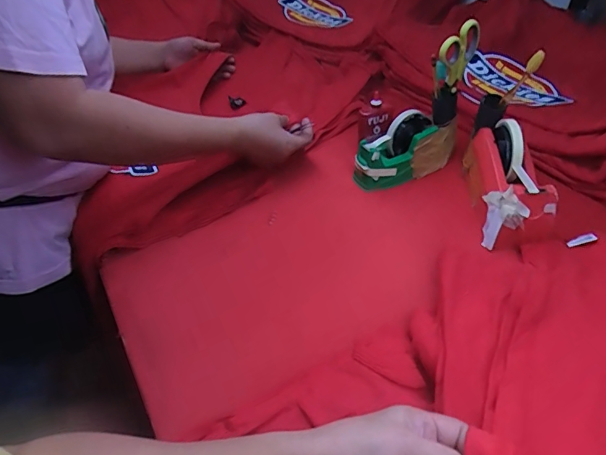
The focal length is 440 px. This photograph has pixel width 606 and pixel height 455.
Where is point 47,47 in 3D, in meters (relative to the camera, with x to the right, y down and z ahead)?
(-0.273, -0.193, 0.472)

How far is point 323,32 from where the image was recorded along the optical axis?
1.13 metres

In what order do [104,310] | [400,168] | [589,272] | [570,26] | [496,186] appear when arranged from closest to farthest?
[589,272] → [496,186] → [400,168] → [570,26] → [104,310]

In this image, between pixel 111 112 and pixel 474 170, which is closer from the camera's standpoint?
pixel 111 112

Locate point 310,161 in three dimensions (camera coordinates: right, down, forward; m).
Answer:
(0.012, -0.115, 0.763)

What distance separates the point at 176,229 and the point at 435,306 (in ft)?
1.31

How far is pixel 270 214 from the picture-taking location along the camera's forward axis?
691 mm

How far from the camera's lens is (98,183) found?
2.429ft

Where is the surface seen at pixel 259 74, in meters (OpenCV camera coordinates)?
(-0.107, -0.374, 1.078)

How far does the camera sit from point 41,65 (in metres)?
0.48

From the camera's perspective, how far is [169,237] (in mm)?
679

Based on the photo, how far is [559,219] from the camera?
0.62m

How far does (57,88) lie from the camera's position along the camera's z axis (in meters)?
0.49

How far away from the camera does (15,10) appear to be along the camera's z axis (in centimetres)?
49.1

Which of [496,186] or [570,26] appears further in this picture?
[570,26]

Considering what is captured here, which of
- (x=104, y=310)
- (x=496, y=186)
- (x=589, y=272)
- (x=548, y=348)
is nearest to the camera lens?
(x=548, y=348)

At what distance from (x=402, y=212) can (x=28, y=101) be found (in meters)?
0.51

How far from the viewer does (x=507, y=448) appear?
0.30 meters

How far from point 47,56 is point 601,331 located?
0.64 meters

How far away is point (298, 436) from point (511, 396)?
0.753 ft

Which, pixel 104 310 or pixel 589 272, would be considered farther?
pixel 104 310

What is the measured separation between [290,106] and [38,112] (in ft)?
1.45

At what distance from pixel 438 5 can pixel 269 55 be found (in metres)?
0.43
